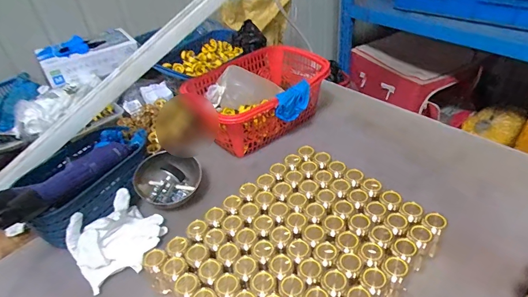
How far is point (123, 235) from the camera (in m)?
0.522
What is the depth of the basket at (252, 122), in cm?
76.4
